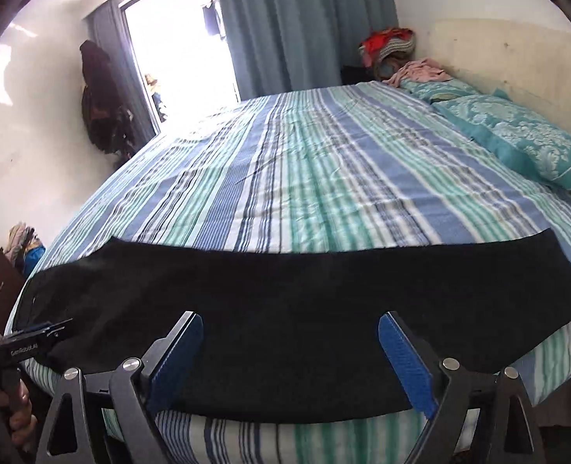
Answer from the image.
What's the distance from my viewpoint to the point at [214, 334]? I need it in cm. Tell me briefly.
In camera coordinates, the point at [214, 334] has a depth of 20.3 cm.
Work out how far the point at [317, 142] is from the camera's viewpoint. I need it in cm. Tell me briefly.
The camera sees the point at [317, 142] at a depth of 61.6 cm.
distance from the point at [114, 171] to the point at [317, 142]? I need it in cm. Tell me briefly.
Measured point to point, the point at [114, 171] and the point at [317, 142] are 265.0 cm apart.
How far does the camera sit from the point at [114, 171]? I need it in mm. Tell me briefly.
From where the picture was taken, the point at [114, 171] is about 2209 mm away.
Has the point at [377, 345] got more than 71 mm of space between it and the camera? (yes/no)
yes
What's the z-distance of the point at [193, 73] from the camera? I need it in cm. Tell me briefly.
Looking through the camera, the point at [193, 73] is about 246.6 cm away.
